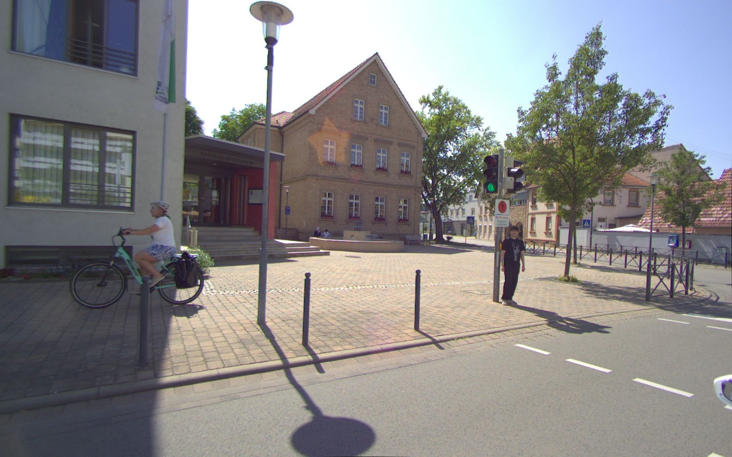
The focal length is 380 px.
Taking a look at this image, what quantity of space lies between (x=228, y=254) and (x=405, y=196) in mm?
23457

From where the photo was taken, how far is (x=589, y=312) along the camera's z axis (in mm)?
7463

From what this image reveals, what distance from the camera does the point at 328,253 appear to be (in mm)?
16250

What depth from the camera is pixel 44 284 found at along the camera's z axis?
23.0 ft

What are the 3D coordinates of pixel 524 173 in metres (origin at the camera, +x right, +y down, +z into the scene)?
(5.54, -1.98, 13.39)

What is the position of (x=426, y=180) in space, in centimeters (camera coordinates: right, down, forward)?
(658, -553, 4276)

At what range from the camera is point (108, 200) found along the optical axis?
31.2 ft

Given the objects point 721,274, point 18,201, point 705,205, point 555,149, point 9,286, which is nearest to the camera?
point 9,286

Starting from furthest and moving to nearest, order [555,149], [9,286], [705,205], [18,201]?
[705,205] > [555,149] > [18,201] > [9,286]

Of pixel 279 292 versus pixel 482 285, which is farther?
pixel 482 285

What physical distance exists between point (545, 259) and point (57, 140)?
21618 mm

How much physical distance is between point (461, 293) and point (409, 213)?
26.0 m

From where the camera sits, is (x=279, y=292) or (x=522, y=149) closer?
(x=279, y=292)

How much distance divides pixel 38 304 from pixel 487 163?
27.5 feet

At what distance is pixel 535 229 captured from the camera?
47.2 meters

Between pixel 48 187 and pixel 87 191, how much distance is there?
76cm

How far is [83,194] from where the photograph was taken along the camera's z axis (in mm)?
9231

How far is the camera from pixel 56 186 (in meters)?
9.00

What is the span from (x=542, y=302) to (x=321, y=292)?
15.8 ft

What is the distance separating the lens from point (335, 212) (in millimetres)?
30724

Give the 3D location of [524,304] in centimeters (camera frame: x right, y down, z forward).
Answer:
(323, 147, 780)

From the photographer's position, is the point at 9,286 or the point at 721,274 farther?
the point at 721,274

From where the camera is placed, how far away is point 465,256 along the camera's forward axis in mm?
19330
